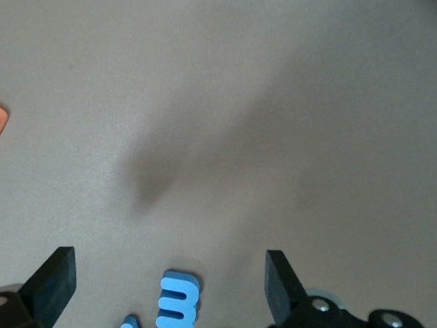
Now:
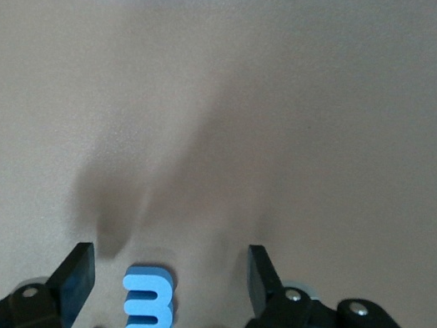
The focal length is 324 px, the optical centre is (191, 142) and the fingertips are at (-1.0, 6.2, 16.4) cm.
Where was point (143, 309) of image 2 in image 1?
[173, 305]
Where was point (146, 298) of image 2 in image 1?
[177, 297]
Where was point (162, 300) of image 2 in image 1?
[189, 301]
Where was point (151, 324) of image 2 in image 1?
[178, 318]
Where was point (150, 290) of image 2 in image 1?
[181, 292]
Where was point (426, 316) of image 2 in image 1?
out of view
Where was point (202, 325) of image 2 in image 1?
[218, 325]
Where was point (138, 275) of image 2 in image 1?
[173, 279]
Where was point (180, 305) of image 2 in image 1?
[203, 306]
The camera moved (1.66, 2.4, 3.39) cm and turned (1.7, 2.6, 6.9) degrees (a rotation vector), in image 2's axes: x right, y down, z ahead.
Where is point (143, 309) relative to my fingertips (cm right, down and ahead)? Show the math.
In image 1: (173, 305)
Lens distortion: small
Without the rotation = (173, 305) rotated by (-1.7, -2.6, -6.9) degrees = (179, 319)
Parallax in x = 179 - 143 = 36 px
Pixels from centre = 179 - 191 = -12 px
Depth = (focal length × move right - pixels from centre × move ahead) / parallax = (324 × 1.66 - (-12) × 3.39) / 36 = (537.84 - (-40.68)) / 36 = 578.52 / 36 = 16.1 cm
Right of the camera = (x - centre x) × depth / focal length = (143 - 191) × 16.1 / 324 = -2.4 cm
Down from the camera = (y - centre y) × depth / focal length = (309 - 142) × 16.1 / 324 = 8.3 cm
Offset = (right, down, depth) - fingertips = (-2.4, 8.3, 16.1) - (-1.0, 6.2, 16.4) = (-1.4, 2.1, -0.3) cm
Between the fingers? no
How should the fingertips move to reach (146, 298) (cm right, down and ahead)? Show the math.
In image 1: (177, 297)
Lens distortion: small
Without the rotation = (177, 297) rotated by (-1.7, -2.6, -6.9) degrees = (182, 311)
Parallax in x = 182 - 146 = 36 px
Pixels from centre = 182 - 191 = -9 px
Depth = (focal length × move right - pixels from centre × move ahead) / parallax = (324 × 1.66 - (-9) × 3.39) / 36 = (537.84 - (-30.51)) / 36 = 568.35 / 36 = 15.8 cm
Right of the camera = (x - centre x) × depth / focal length = (146 - 191) × 15.8 / 324 = -2.2 cm
Down from the camera = (y - centre y) × depth / focal length = (298 - 142) × 15.8 / 324 = 7.6 cm
Offset = (right, down, depth) - fingertips = (-2.2, 7.6, 15.8) - (-1.0, 6.2, 16.4) = (-1.2, 1.4, -0.6) cm
Between the fingers? maybe
